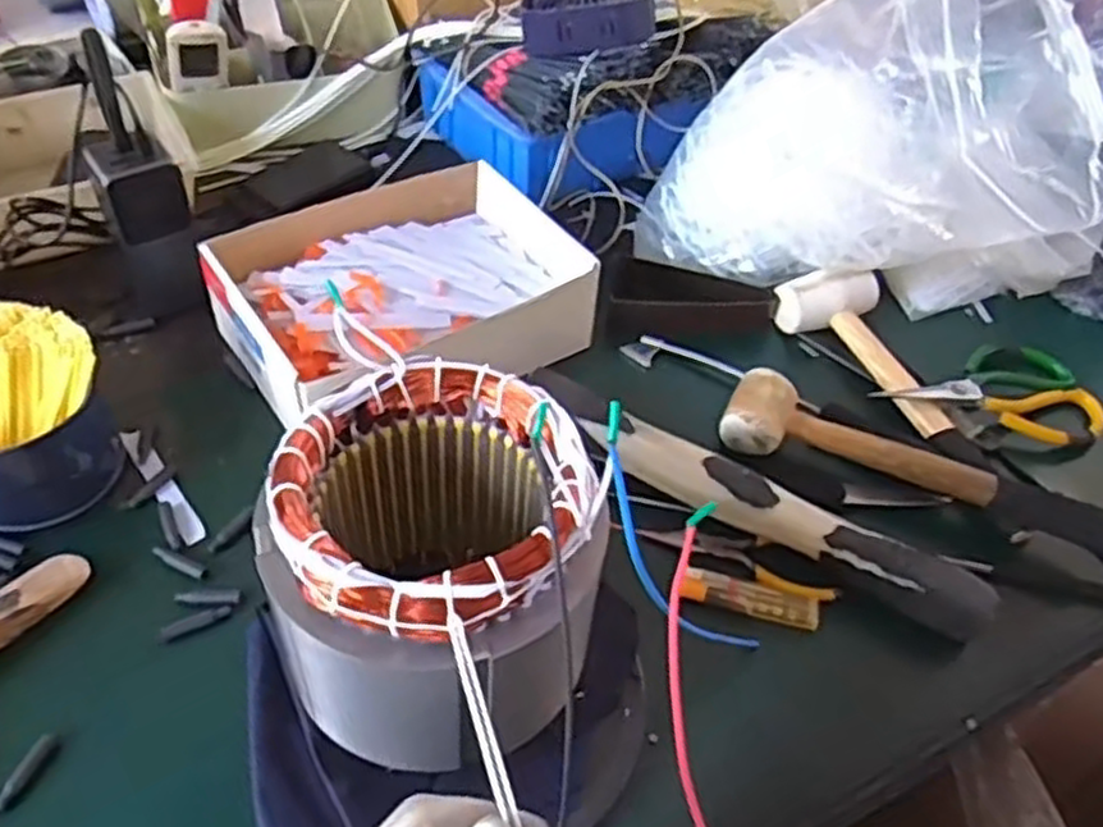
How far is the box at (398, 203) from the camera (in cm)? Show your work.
Edges: (225, 341), (582, 245)
Physical size ≈ 28.0 cm
Size in the image = √((582 - 225)² + (341 - 245)²) = 370 px
Focal length ≈ 890 px
Depth = focal length · physical size / size in the image = 890 · 28.0 / 370 = 67.4 cm
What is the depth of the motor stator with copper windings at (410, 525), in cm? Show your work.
Edges: (430, 358), (430, 773)
Physical size ≈ 19.7 cm
Size in the image = 773 - 358 = 415 px
Depth = focal length · physical size / size in the image = 890 · 19.7 / 415 = 42.2 cm
